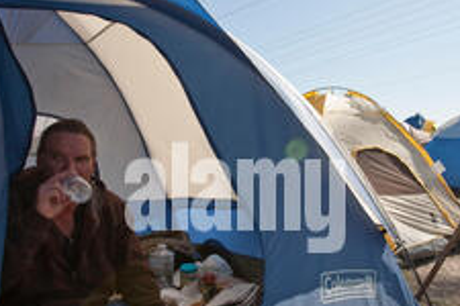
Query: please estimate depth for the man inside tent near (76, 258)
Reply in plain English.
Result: I'd estimate 2.14 m.
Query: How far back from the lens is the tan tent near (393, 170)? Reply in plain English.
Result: Roughly 4.26 m.
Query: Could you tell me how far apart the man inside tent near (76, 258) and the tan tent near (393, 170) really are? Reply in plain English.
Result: Around 2.89 m, point to point.
